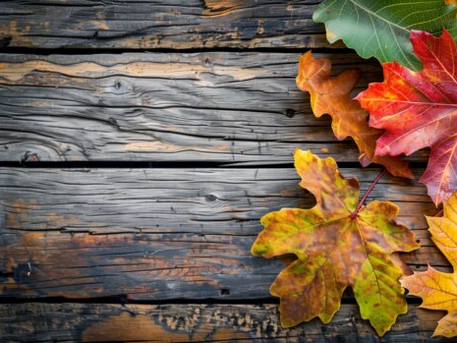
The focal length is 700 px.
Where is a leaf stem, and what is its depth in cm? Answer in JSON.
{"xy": [367, 194], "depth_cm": 45.8}
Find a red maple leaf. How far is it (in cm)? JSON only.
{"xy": [441, 112], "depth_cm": 45.1}
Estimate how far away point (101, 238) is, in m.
0.479
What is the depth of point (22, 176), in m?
0.484
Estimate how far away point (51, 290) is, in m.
0.474
